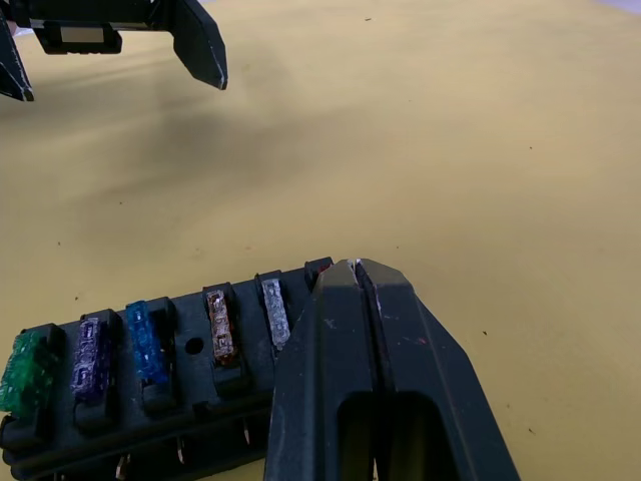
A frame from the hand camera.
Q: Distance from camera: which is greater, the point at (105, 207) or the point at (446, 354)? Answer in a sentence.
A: Depth comparison of the point at (105, 207) and the point at (446, 354): the farther is the point at (105, 207).
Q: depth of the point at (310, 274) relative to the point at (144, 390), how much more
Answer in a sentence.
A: Along the optical axis, the point at (310, 274) is offset behind the point at (144, 390) by 0.020m.
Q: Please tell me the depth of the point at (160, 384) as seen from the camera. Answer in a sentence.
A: The image puts the point at (160, 384) at a depth of 0.104m.
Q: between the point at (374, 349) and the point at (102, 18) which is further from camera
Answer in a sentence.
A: Checking the point at (374, 349) against the point at (102, 18), the farther from the camera turns out to be the point at (102, 18).
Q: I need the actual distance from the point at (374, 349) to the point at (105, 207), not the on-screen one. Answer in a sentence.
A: From the point at (374, 349) to the point at (105, 207) it is 0.183m.
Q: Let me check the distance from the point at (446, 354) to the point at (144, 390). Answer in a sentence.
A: Measured point to point, the point at (446, 354) and the point at (144, 390) are 0.081m apart.
